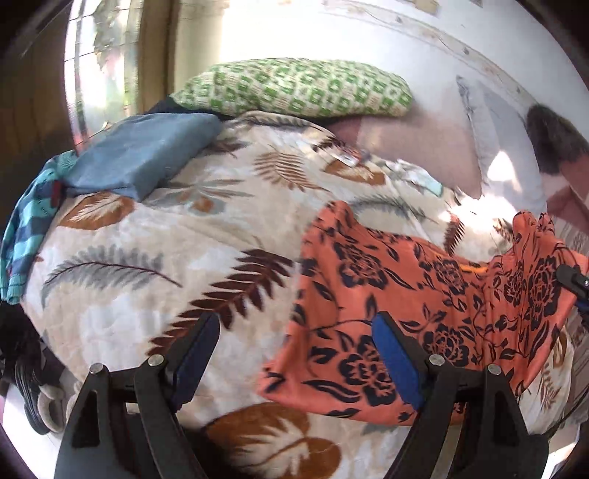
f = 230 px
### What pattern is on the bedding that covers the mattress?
It has a print of brown and grey leaves on a pale background.

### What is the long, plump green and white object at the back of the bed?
It looks like a pillow.

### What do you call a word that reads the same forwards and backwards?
A palindrome

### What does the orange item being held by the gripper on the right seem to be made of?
It seems to be made of thin woven fabric.

### Tell me how far into the scene the green-and-white pillow at (295,88) sits, measured from the camera.
47.2 centimeters.

